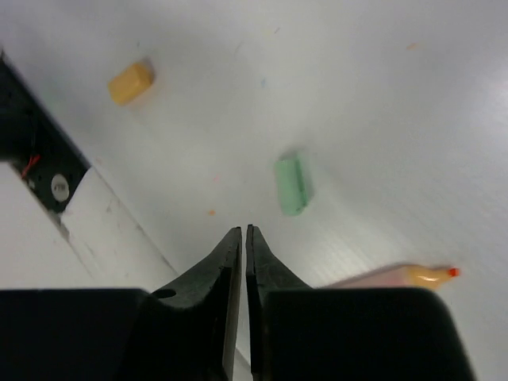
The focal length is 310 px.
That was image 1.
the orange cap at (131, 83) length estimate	0.045 metres.
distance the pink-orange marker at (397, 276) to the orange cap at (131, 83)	0.266 metres.
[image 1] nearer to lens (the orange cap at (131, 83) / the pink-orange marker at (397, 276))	The pink-orange marker.
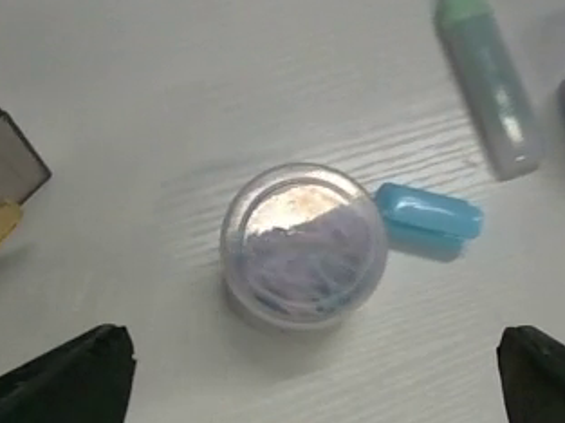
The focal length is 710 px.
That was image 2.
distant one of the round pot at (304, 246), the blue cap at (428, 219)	The blue cap.
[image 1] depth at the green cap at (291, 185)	0.218 metres.
